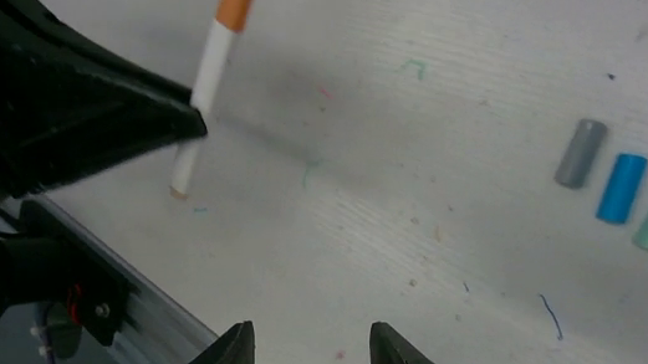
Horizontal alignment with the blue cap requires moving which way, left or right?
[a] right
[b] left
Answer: a
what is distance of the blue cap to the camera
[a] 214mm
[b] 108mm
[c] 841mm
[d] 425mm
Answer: a
